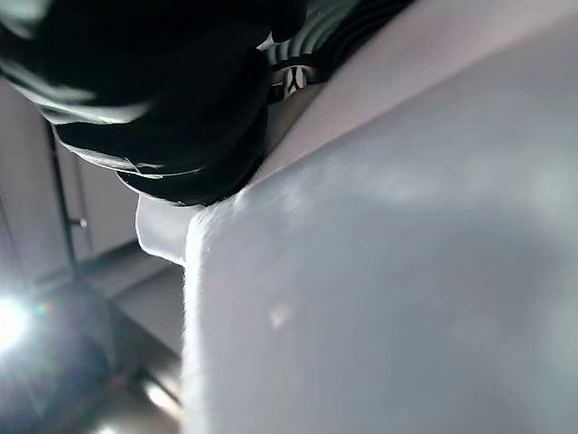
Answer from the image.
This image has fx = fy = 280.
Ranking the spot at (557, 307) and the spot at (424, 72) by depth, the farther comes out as the spot at (424, 72).
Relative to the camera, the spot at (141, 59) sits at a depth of 0.058 m.
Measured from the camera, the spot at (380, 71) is 0.096 m away.
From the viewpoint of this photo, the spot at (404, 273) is 0.081 m away.
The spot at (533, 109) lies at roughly 0.074 m from the camera.
